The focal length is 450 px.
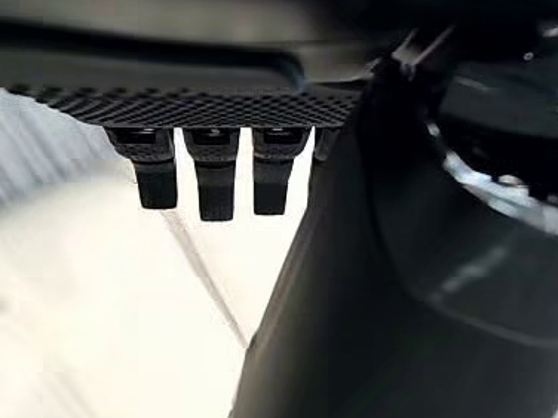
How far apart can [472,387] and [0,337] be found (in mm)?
330

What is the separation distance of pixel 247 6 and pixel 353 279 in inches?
1.62

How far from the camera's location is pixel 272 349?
86 mm

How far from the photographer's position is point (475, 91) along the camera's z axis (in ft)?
0.19

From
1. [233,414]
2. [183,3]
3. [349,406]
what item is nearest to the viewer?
[183,3]

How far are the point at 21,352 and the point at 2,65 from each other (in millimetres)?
315

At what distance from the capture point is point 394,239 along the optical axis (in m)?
0.06

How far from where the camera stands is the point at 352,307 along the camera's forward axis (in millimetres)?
69

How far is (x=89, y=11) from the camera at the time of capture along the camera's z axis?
0.05m

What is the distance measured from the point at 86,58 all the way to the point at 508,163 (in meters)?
0.06

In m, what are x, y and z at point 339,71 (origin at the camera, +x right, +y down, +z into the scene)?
(0.009, -0.020, 0.065)

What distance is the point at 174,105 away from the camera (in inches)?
3.23

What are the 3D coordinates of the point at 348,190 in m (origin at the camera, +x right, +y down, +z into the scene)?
(0.010, -0.003, 0.068)

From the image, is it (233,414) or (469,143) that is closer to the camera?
(469,143)

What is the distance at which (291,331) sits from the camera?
0.263 feet

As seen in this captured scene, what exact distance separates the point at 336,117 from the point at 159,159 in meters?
0.07

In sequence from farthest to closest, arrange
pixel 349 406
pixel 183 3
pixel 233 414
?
pixel 233 414
pixel 349 406
pixel 183 3

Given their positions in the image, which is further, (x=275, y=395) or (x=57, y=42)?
(x=275, y=395)

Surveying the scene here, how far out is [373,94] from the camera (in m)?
0.07

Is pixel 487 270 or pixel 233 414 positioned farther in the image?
pixel 233 414

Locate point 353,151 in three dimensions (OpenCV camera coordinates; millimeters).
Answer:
(11, -9, 67)

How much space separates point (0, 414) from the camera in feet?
0.95

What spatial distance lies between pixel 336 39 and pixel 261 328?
6.5cm
